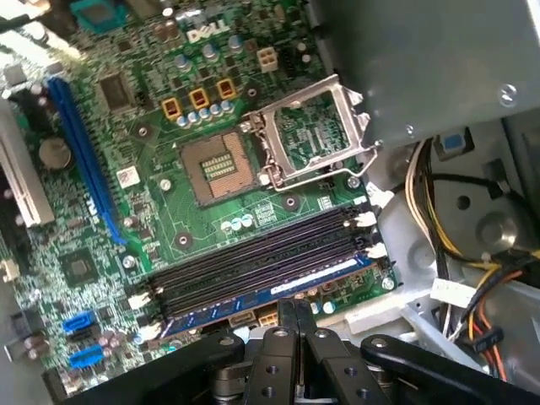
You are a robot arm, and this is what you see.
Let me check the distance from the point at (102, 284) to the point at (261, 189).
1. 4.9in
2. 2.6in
1.
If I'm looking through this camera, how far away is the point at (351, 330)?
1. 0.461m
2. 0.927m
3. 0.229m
3.
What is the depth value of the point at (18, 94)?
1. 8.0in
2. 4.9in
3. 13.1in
1.
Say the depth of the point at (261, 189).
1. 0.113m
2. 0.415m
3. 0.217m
3.
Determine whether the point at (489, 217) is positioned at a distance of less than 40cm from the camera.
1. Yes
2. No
1.
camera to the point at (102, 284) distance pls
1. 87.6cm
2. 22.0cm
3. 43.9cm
2.
